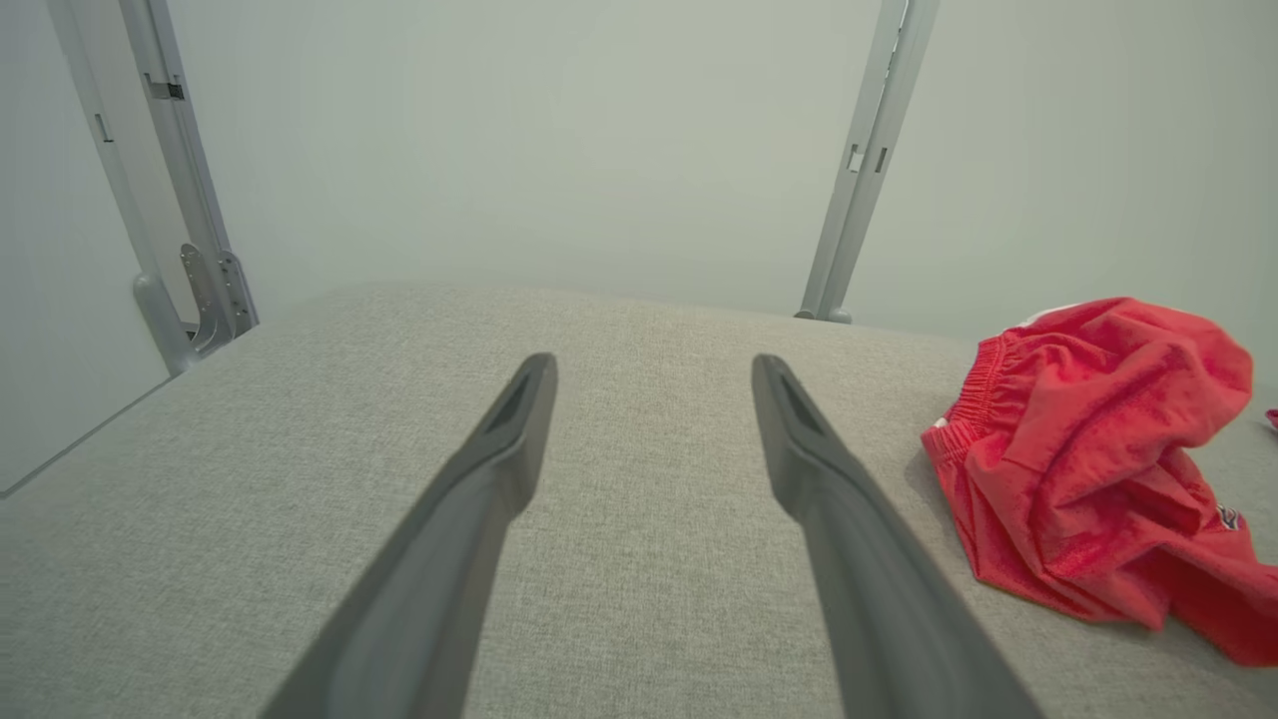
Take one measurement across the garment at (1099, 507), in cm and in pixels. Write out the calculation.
True span ≈ 16.4 cm
Endpoints: (1074, 305), (1114, 620)
Span in the image = √((1114 - 1074)² + (620 - 305)²) = 318 px
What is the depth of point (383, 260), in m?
0.804
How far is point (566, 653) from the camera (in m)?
0.190
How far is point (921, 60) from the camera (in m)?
0.642
